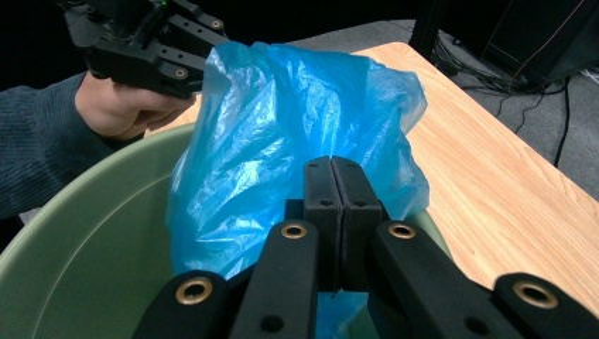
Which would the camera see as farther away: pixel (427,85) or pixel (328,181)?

pixel (427,85)

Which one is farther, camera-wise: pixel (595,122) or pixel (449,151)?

pixel (595,122)

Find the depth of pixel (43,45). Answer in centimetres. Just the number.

114.8

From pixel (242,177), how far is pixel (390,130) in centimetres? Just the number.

6.7

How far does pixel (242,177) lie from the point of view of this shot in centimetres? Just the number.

11.8

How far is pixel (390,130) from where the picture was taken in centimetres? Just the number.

13.4

